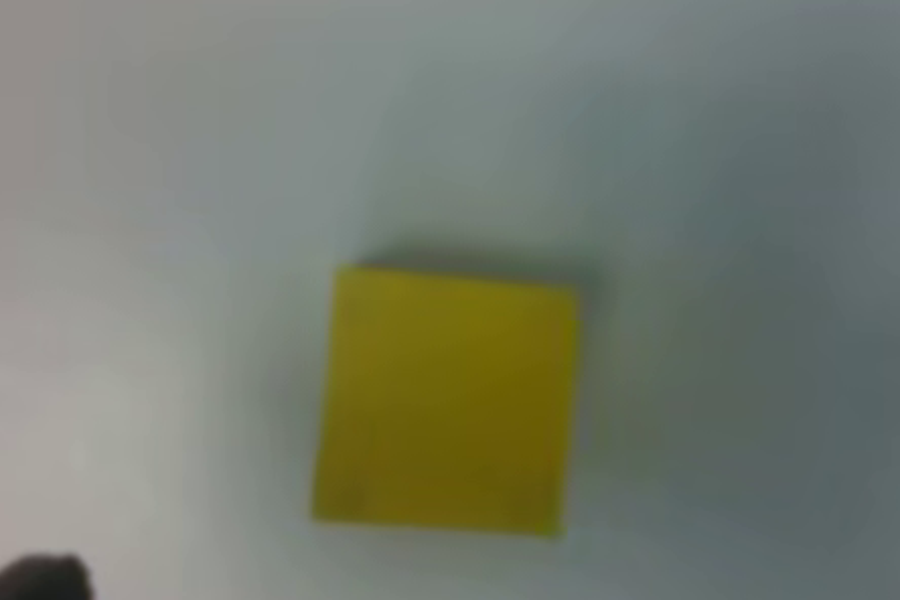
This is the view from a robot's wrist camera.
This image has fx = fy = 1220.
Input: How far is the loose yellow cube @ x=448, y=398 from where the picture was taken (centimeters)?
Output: Approximately 18.6 centimeters
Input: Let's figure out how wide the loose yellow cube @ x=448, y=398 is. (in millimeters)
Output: Approximately 38 millimeters
